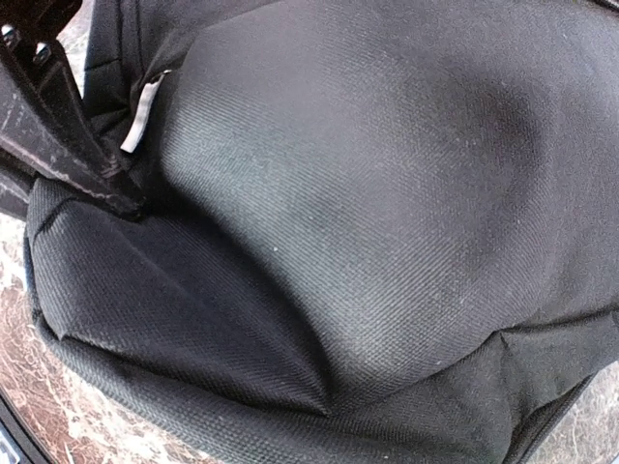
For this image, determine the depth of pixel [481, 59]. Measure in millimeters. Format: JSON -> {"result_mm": 62}
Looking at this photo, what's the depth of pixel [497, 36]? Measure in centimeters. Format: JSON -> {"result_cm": 6.1}
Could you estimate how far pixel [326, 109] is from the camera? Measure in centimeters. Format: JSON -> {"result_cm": 6.8}
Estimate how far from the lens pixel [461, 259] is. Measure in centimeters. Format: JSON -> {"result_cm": 6.3}
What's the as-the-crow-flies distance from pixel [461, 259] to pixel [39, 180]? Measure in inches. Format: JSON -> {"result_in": 3.9}
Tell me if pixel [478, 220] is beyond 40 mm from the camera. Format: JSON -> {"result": true}
